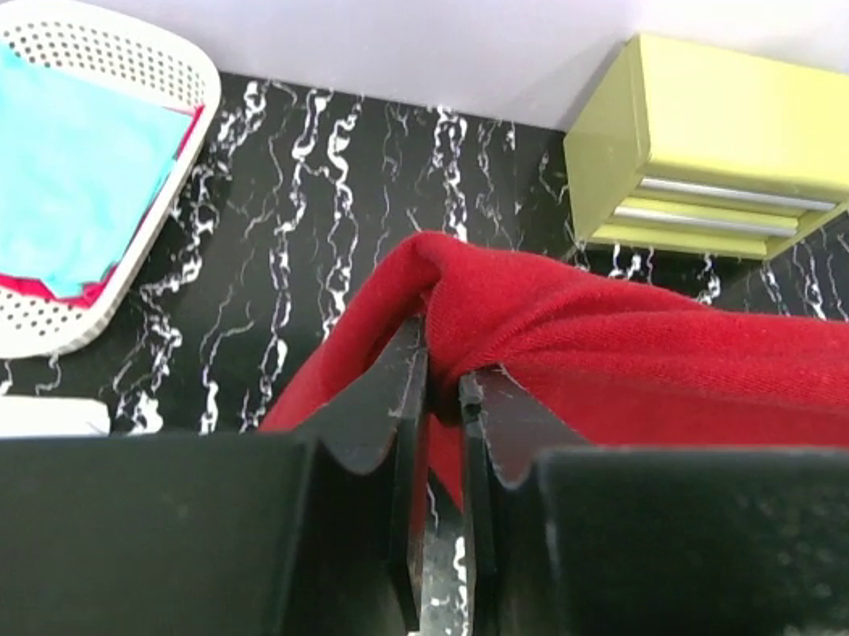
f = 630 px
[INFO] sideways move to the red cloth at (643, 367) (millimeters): 42 to the right
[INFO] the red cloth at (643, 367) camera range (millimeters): 133
